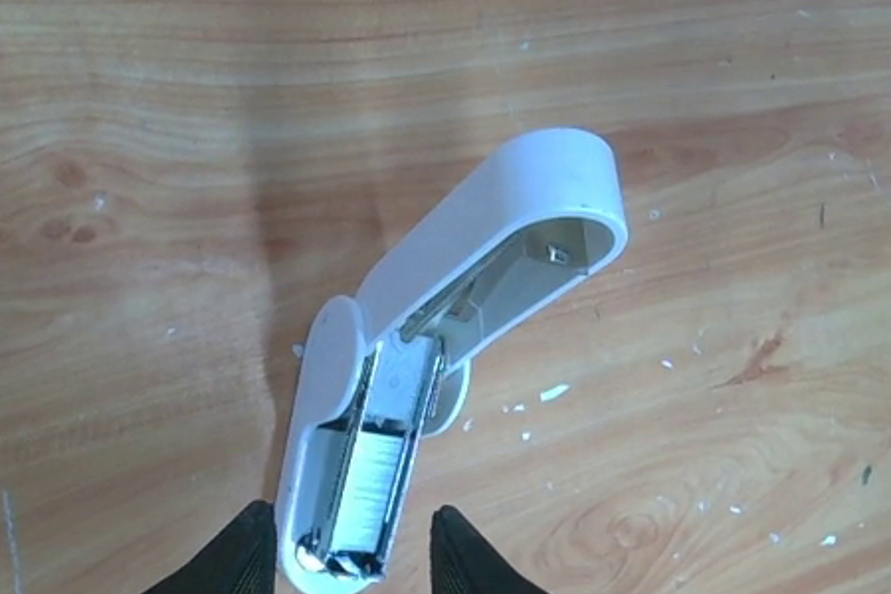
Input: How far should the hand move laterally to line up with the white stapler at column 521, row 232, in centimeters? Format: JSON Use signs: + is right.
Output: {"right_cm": 2.7}
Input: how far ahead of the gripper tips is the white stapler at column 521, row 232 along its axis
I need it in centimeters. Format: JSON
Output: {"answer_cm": 2.7}
